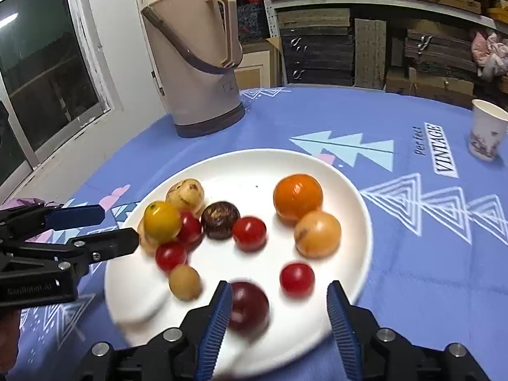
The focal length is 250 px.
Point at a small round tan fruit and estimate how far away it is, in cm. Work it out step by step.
Location: (317, 232)
Endpoints: (294, 234), (341, 234)
Apparent size = 341 − 294 = 47 px
Real size ≈ 3.9 cm
Depth = focal length × real size / apparent size = 250 × 3.9 / 47 = 20.7 cm
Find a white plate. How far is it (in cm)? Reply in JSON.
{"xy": [143, 307], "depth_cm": 20.0}
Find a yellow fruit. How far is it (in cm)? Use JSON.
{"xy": [161, 219], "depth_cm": 19.6}
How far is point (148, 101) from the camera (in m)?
1.246
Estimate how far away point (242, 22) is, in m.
1.098
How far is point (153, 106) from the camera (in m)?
1.290
